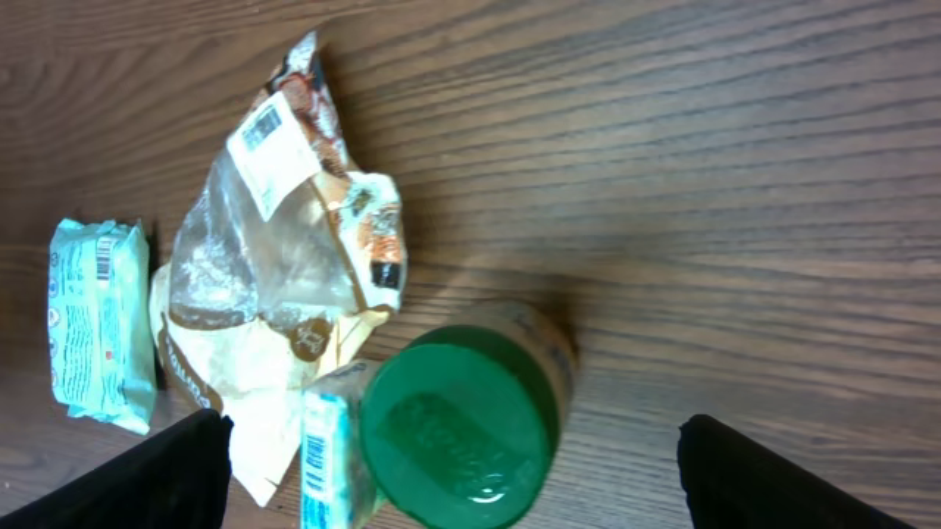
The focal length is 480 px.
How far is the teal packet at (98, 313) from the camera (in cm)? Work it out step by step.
Physical span ~ 12.2 cm
Opposite edges: (94, 225), (105, 420)
Span in the image = sqrt((105 - 94)**2 + (420 - 225)**2) = 195 px
Distance = focal length * physical span / span in the image = 480 * 12.2 / 195 = 30.0 cm
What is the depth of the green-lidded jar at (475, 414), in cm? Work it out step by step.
Physical span ~ 6.4 cm
Opposite edges: (369, 385), (559, 437)
Span in the image = sqrt((559 - 369)**2 + (437 - 385)**2) = 197 px
Distance = focal length * physical span / span in the image = 480 * 6.4 / 197 = 15.6 cm
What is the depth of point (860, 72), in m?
0.176
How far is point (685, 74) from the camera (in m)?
0.195
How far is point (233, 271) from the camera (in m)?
0.251
